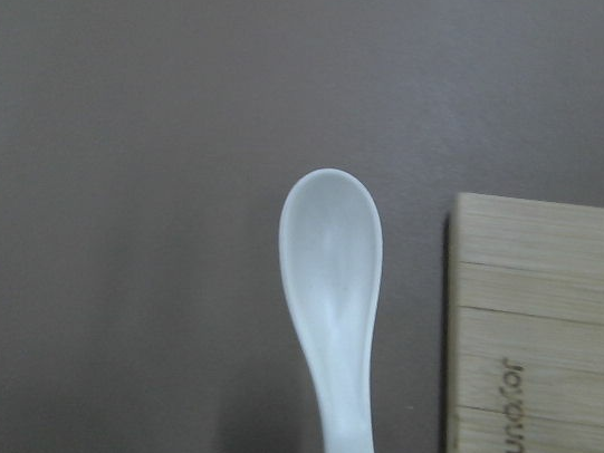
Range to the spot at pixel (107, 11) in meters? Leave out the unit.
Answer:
0.359
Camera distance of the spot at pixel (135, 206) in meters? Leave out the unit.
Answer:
0.286
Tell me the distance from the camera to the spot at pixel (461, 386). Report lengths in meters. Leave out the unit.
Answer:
0.224
